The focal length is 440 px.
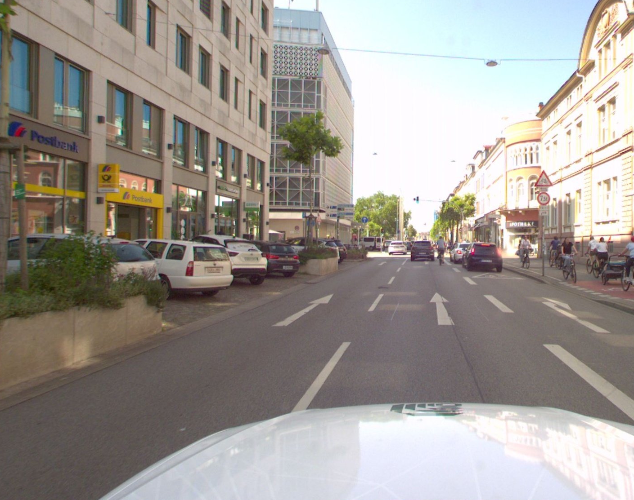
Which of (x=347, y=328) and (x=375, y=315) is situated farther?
(x=375, y=315)

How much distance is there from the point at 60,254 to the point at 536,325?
7859mm

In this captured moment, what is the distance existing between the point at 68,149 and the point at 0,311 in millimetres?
15304

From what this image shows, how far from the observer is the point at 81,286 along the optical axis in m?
6.76

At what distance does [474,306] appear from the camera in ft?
31.5

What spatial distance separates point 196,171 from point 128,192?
6.58 m

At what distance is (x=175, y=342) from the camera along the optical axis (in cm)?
758

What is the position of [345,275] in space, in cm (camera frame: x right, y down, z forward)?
(146, 114, 2024)

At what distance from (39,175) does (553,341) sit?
203 feet

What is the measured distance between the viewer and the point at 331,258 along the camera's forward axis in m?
22.4

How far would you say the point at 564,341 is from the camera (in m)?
6.13

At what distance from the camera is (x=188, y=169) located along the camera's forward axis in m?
27.3

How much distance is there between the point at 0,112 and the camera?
6.59 meters

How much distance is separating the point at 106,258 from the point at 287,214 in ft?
155

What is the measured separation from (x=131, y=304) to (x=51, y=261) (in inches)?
51.2

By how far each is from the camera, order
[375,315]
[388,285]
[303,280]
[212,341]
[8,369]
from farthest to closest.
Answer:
[303,280]
[388,285]
[375,315]
[212,341]
[8,369]

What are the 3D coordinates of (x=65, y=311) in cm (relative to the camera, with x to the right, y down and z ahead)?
(-299, 75, 636)

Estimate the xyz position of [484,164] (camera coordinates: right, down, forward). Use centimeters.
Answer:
(2601, -1317, 6360)

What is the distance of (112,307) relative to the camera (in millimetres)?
7089

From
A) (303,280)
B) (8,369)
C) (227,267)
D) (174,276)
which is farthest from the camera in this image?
(303,280)

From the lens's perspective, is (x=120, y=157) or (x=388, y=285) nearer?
(x=388, y=285)

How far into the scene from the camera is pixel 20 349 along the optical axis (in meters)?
5.75

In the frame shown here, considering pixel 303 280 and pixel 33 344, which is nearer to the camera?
pixel 33 344
